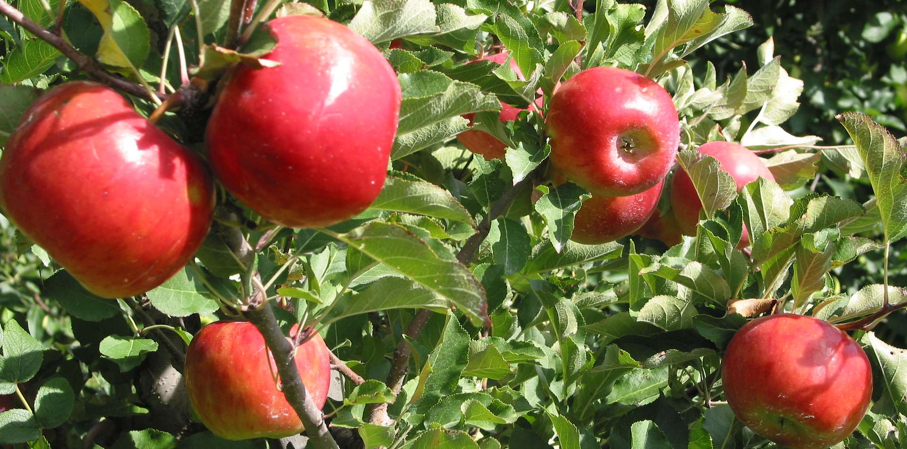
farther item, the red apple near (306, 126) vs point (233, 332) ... point (233, 332)
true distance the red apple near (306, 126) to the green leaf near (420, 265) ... 0.08 meters
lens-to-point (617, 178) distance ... 0.66 meters
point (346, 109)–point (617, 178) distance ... 0.25 meters
